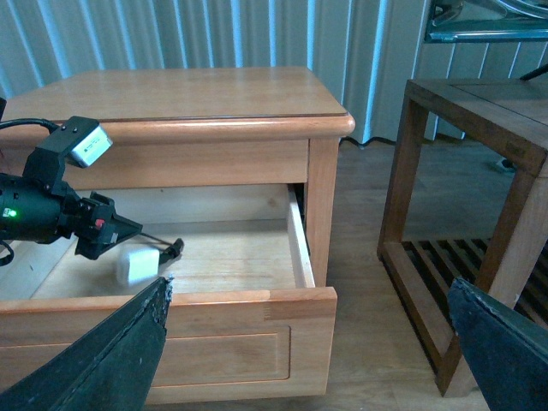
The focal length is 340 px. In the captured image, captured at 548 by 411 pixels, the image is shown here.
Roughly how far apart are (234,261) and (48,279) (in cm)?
24.9

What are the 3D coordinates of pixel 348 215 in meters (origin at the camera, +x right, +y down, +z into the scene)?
(0.241, 0.019, 1.124)

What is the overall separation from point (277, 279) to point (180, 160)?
7.75 inches

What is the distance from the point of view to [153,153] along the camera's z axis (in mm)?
415

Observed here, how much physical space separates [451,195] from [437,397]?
0.81 m

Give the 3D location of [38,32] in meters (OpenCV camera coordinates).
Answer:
(-0.909, -0.683, 1.297)

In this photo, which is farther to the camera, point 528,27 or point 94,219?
point 528,27

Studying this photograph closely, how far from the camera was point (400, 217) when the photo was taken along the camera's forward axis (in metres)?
0.86

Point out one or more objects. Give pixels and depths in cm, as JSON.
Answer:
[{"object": "wooden side table", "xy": [515, 218], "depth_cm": 41.3}]

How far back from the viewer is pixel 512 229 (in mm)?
420

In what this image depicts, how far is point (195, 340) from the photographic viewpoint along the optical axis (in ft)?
0.98

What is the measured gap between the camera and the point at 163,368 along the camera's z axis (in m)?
0.32

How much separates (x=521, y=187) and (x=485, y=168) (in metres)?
1.17

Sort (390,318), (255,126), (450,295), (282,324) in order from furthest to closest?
(390,318) → (255,126) → (282,324) → (450,295)

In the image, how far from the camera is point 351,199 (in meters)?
1.21

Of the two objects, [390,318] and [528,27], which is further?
[390,318]

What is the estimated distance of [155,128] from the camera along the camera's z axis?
392 mm

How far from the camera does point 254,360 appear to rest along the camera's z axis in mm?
318
